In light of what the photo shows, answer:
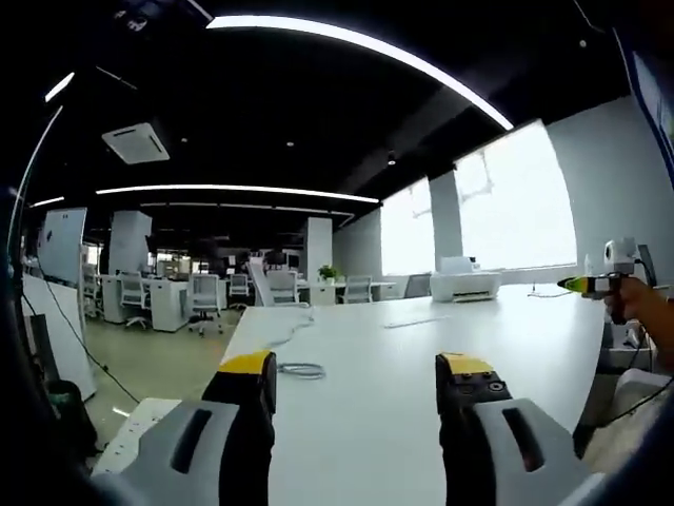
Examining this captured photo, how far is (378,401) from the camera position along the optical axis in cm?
23.3

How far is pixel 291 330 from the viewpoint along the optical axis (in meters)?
0.615

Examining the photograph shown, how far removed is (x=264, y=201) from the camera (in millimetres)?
4923

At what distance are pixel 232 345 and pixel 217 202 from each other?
519.8 cm

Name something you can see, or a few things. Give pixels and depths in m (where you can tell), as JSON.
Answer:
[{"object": "white printer", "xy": [464, 285], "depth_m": 1.158}, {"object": "white power strip", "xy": [129, 426]}, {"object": "long white table", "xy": [421, 348], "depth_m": 0.432}, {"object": "loosely coiled grey cable", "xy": [303, 370]}]

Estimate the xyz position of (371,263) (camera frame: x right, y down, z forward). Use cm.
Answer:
(48.9, 22.5, 544.1)

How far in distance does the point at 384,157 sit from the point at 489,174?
168.3 cm

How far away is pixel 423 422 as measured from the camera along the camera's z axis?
0.577 feet

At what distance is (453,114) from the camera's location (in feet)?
7.131

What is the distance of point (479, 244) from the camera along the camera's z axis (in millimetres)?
2830

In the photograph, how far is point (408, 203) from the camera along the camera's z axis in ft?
14.367

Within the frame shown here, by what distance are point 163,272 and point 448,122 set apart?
5984 millimetres

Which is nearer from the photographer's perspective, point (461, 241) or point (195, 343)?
point (195, 343)

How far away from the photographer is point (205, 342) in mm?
2324

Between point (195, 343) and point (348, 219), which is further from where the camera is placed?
point (348, 219)

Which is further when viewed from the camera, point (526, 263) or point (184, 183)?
point (184, 183)

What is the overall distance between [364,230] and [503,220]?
3.719m

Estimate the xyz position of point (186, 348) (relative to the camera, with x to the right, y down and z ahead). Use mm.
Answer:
(-2003, 1150, 1959)
